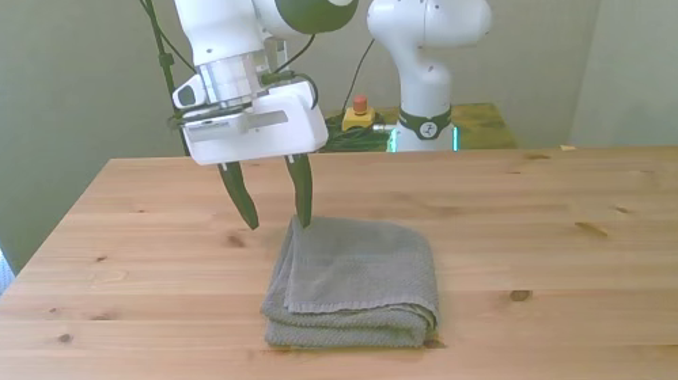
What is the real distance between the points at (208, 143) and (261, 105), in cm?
10.7
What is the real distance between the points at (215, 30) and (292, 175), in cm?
19.0
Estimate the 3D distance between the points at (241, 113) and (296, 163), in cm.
9.1
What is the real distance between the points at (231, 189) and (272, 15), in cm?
23.1
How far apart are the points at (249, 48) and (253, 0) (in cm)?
6.5
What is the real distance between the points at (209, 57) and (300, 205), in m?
0.21
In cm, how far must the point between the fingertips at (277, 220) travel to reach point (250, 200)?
5.0
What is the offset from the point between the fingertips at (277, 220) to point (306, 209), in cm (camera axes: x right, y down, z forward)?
4.0, -1.5, -2.7
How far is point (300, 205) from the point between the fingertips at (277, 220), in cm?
5.7
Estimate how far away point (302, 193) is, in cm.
67.6
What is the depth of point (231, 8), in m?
0.60
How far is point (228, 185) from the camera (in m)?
0.72
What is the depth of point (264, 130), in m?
0.65
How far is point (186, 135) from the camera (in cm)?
70.3
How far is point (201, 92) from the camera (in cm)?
64.2
